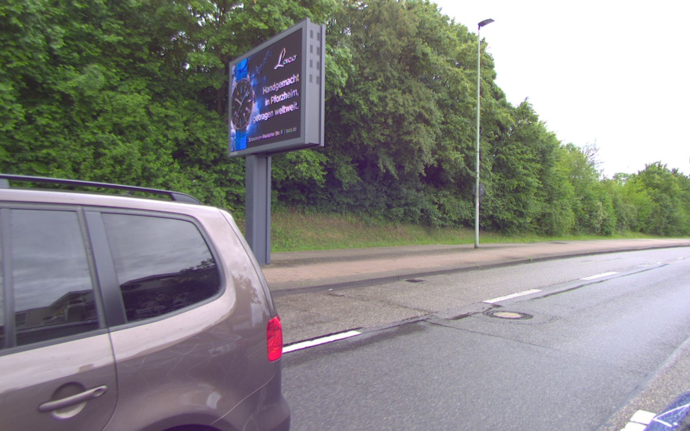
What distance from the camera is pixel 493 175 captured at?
27.4 meters

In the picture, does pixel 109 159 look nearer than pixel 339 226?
Yes

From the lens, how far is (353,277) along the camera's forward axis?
9995mm

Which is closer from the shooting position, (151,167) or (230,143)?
(230,143)

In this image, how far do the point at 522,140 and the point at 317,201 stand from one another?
1810cm

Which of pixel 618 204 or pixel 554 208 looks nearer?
pixel 554 208

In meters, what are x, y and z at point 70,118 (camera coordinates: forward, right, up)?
(12.47, -8.45, 2.86)

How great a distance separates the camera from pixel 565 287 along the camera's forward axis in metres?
9.70

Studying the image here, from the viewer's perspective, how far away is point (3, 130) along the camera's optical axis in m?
11.7

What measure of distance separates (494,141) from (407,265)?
20288 mm

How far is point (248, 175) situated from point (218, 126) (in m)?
5.12

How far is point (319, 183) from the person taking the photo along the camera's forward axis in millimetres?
20643

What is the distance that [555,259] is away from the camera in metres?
16.7

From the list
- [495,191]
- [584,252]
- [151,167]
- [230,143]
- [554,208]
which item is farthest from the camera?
[554,208]

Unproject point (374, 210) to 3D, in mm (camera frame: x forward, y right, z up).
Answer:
(22795, 1628, 295)

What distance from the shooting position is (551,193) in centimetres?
3473

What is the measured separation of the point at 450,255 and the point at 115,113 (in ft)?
40.7

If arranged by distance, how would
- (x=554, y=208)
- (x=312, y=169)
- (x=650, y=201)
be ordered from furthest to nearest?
(x=650, y=201) → (x=554, y=208) → (x=312, y=169)

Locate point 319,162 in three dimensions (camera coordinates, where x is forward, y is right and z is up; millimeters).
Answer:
(20328, -1241, 2525)

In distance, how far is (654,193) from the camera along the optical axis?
5298cm

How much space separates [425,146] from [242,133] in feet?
32.3

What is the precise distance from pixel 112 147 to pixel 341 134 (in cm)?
980

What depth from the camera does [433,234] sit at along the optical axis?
79.3 ft
